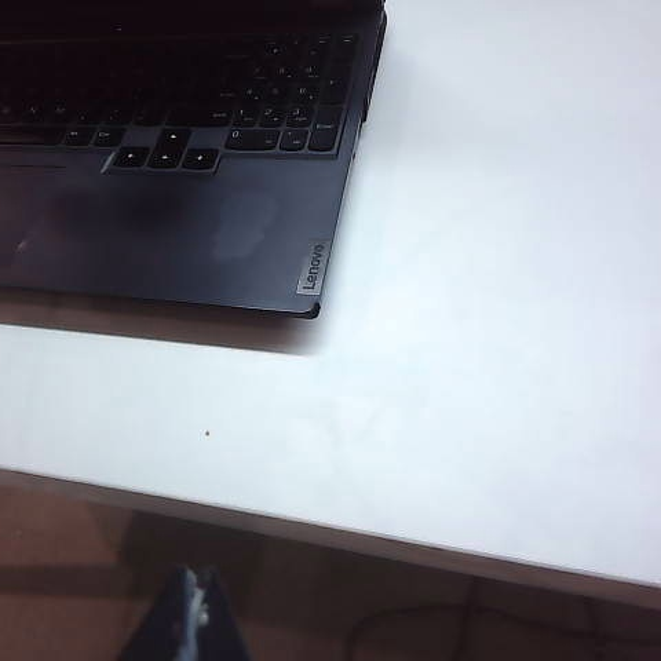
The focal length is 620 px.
**Question:** The laptop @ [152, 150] sits on which side of the fingers, left or right? Answer in a sentence.
**Answer:** The laptop is positioned to the gripper's left.

**Question:** What's the along-axis gap between the gripper tips and the laptop in mm? Roughly is fine. Answer in a sentence.
**Answer:** Counting only the direction the gripper points, the laptop is ahead of the jaw tips by 291mm.

